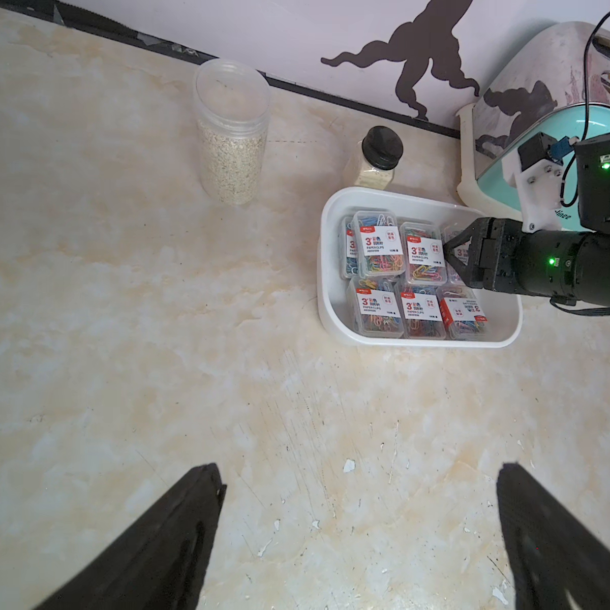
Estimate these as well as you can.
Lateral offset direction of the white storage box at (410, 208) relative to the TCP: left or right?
right
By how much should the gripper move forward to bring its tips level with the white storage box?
34.2 cm
